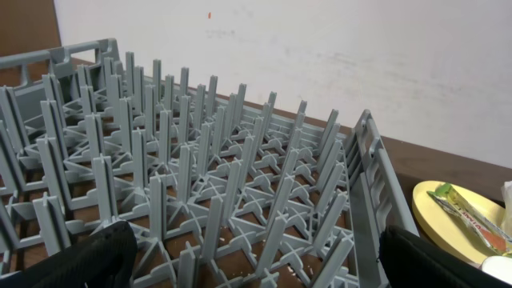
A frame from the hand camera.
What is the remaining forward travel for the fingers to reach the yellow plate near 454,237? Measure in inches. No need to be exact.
8
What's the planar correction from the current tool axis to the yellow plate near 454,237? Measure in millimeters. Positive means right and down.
+271, +199
